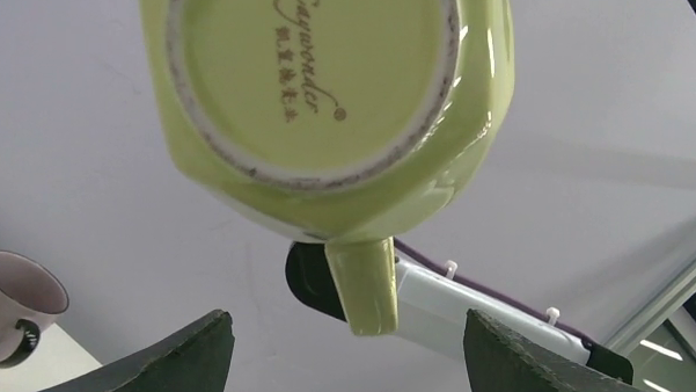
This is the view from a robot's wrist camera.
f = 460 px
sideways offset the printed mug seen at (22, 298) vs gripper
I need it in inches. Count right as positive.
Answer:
-12.7
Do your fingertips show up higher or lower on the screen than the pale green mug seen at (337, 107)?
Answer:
lower
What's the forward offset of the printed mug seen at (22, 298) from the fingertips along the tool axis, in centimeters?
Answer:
16.9
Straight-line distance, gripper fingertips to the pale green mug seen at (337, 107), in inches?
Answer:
3.3
